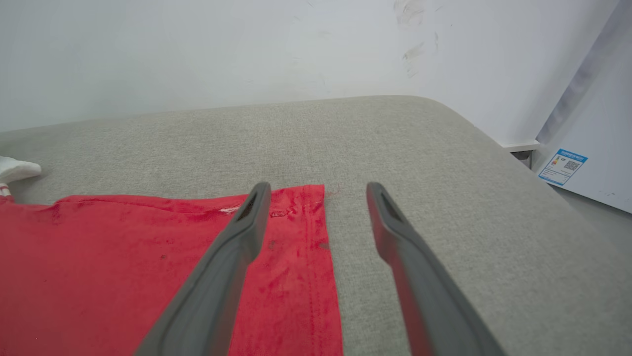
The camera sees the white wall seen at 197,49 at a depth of forty-eight centimetres.
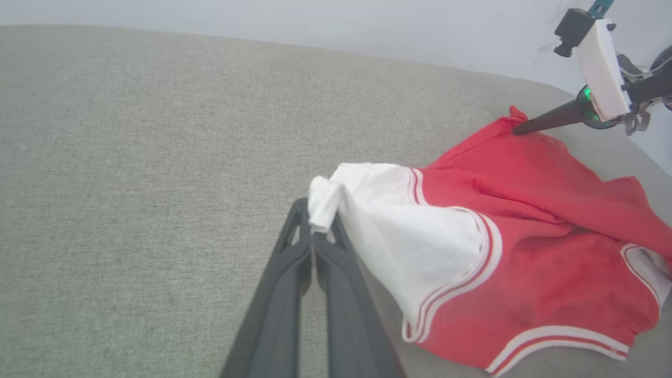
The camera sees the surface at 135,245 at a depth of nineteen centimetres.
